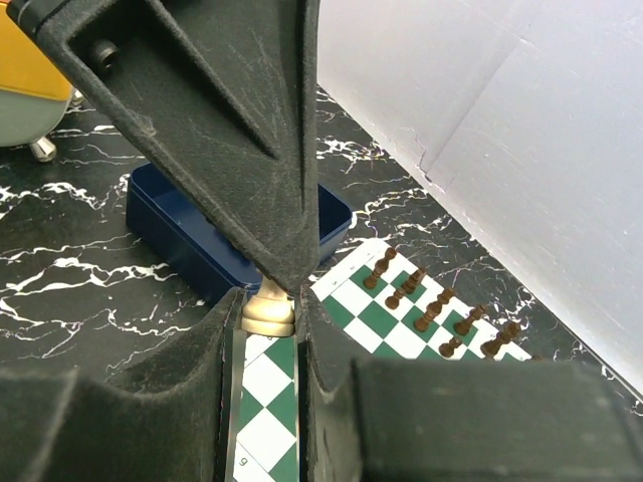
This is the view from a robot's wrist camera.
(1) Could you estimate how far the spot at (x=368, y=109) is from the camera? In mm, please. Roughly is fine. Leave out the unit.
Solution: 784
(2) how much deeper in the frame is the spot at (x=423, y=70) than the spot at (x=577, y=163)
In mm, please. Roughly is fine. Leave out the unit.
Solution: 132
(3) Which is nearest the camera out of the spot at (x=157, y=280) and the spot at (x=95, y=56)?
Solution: spot at (x=95, y=56)
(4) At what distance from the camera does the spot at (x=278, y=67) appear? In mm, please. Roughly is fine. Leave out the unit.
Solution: 113
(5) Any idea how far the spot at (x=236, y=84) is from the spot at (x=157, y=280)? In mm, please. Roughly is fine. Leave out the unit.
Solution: 345
